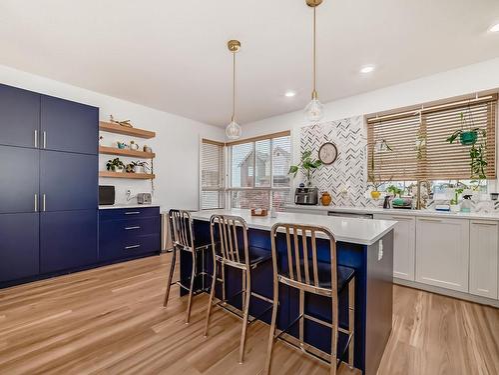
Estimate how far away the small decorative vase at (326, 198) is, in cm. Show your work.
Opposite edges: (326, 191), (326, 206)
Actual span ≈ 25.6 cm
Apparent span = 206 - 191 = 15 px
Focal length ≈ 240 px
Depth = focal length · actual span / apparent span = 240 · 25.6 / 15 = 409.6 cm
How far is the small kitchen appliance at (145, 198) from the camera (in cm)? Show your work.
Opposite edges: (136, 198), (151, 198)
Actual span ≈ 27.1 cm
Apparent span = 151 - 136 = 15 px
Depth = focal length · actual span / apparent span = 240 · 27.1 / 15 = 433.6 cm
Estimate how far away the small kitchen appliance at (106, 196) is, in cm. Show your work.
Opposite edges: (106, 185), (106, 205)
Actual span ≈ 32.5 cm
Apparent span = 205 - 185 = 20 px
Depth = focal length · actual span / apparent span = 240 · 32.5 / 20 = 390.0 cm
